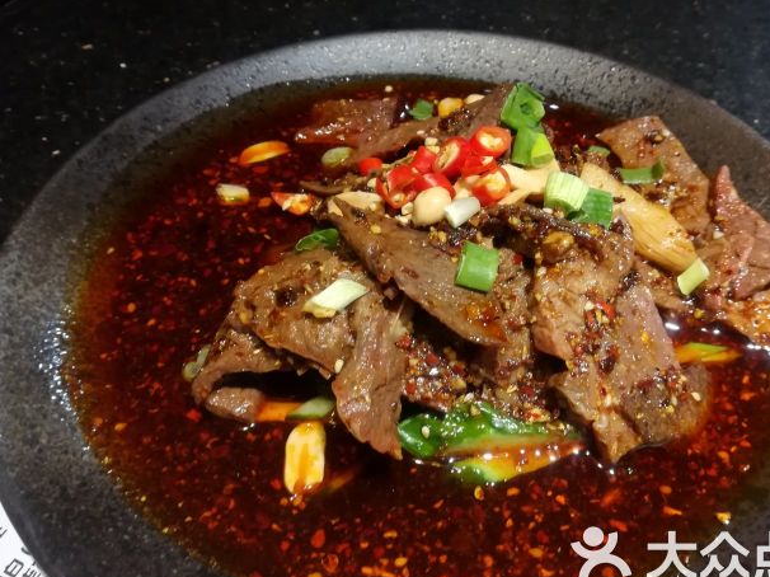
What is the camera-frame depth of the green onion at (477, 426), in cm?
18.4
